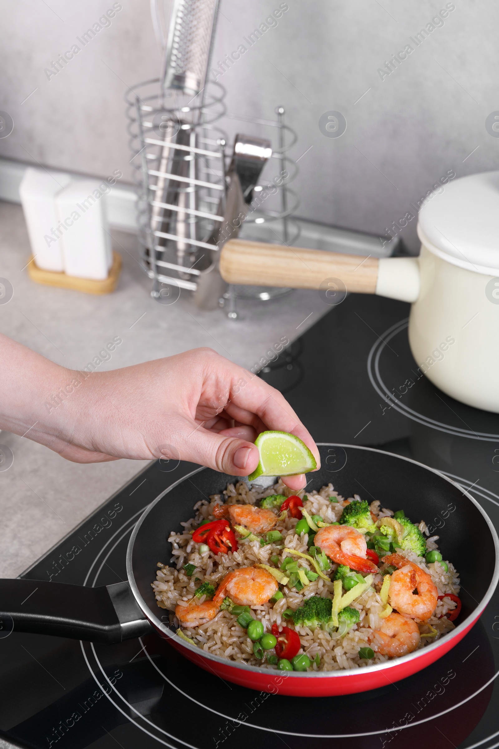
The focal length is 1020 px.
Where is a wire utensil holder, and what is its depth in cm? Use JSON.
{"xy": [197, 186], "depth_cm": 89.6}
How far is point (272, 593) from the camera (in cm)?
57.9
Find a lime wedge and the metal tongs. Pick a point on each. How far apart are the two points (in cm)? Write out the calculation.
Lime wedge: pixel (282, 455), depth ≈ 60.8 cm
Metal tongs: pixel (231, 213), depth ≈ 82.3 cm
Gap across the image ≈ 18.2 cm
Depth gap = 82.3 - 60.8 = 21.5 cm
Distance = √(gap across the image² + depth gap²) = √(18.2² + 21.5²) = 28.2 cm
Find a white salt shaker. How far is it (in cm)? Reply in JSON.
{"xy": [43, 215], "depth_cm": 88.7}
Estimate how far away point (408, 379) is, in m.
0.787
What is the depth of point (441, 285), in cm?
69.0
